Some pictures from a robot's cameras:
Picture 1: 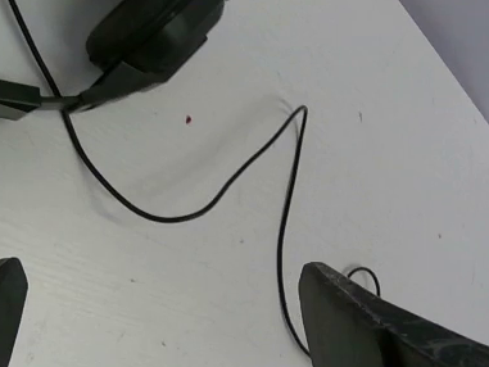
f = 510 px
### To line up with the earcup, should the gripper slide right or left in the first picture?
Left

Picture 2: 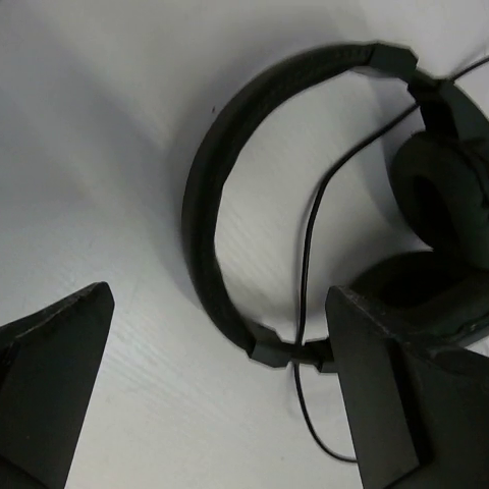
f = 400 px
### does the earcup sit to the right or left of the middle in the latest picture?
Right

